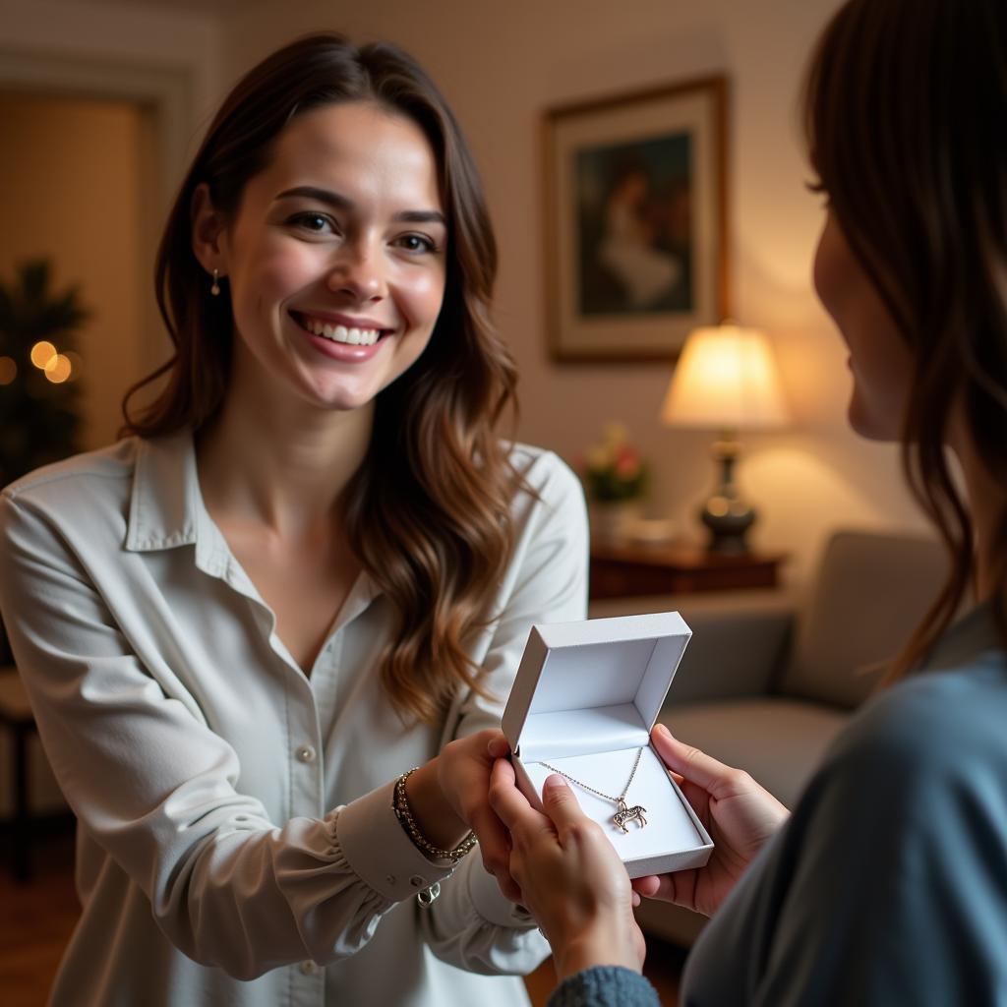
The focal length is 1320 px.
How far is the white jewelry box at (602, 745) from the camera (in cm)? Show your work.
Opposite edges: (629, 615), (630, 878)
Actual span ≈ 24.0 cm
Span in pixels = √((630 − 629)² + (878 − 615)²) = 263 px
Distance from the camera = focal length × actual span / span in pixels = 1320 × 24.0 / 263 = 120.5 cm
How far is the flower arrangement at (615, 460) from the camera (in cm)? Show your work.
Opposite edges: (615, 424), (615, 504)
Actual span ≈ 28.5 cm
Span in pixels = 504 − 424 = 80 px
Distance from the camera = focal length × actual span / span in pixels = 1320 × 28.5 / 80 = 470.2 cm
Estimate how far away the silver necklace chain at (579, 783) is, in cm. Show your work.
Opposite edges: (539, 765), (643, 751)
Actual span ≈ 9.5 cm
Span in pixels = √((643 − 539)² + (765 − 751)²) = 105 px
Distance from the camera = focal length × actual span / span in pixels = 1320 × 9.5 / 105 = 119.4 cm
